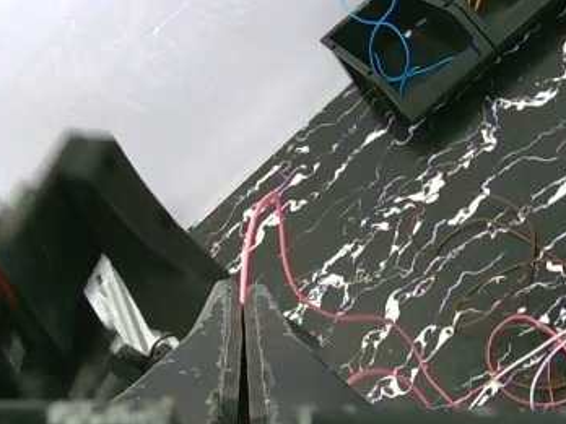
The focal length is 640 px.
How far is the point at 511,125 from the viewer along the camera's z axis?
0.677 metres

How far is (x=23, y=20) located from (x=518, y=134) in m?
0.557

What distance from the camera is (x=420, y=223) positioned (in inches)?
26.31

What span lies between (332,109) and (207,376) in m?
0.780

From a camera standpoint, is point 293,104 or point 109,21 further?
point 293,104

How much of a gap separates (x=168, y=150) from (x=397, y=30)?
34.1cm

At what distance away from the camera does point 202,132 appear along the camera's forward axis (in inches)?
34.79

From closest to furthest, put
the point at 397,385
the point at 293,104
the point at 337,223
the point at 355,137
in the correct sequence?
the point at 397,385 → the point at 337,223 → the point at 355,137 → the point at 293,104

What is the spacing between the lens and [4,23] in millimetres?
704

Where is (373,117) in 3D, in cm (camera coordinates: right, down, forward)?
(11.1, -11.7, 79.9)

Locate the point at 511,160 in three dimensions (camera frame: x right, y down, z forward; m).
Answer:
(0.229, -0.052, 0.653)

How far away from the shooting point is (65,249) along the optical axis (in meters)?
0.215

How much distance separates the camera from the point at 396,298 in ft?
2.080

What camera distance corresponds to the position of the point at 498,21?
0.708 meters

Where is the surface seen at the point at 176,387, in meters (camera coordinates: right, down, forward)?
(-0.014, 0.024, 0.085)

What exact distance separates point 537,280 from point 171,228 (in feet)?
1.391

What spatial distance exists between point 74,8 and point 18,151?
0.635 ft

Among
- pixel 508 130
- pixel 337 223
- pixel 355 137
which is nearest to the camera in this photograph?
pixel 508 130

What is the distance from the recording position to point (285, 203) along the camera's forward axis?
0.797 m

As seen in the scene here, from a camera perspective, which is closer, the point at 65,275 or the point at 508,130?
the point at 65,275

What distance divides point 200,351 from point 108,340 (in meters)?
0.176

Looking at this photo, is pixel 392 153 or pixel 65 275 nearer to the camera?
pixel 65 275

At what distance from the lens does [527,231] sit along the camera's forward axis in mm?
597
